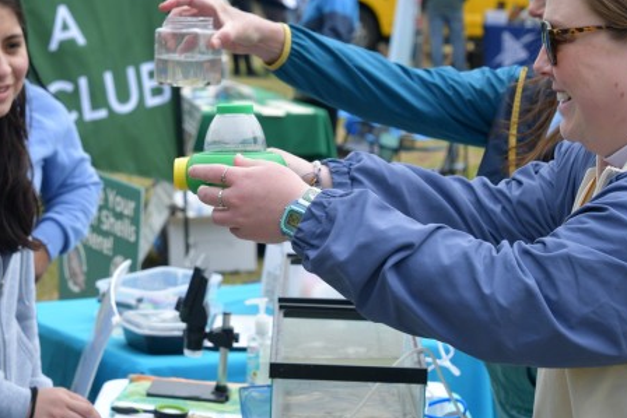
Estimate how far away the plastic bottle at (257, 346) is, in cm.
318.2
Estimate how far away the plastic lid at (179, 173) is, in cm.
188.3
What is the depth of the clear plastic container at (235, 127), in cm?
211.7
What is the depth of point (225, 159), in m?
1.838
